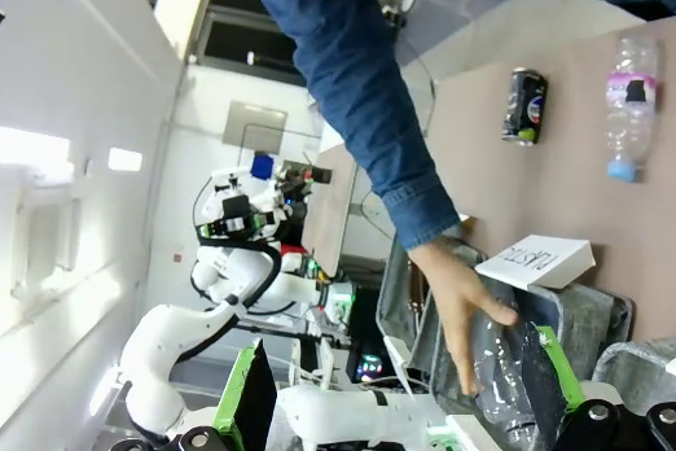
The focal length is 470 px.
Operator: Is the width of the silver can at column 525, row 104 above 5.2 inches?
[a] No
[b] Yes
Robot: a
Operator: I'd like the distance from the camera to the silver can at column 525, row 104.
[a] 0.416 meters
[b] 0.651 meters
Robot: b
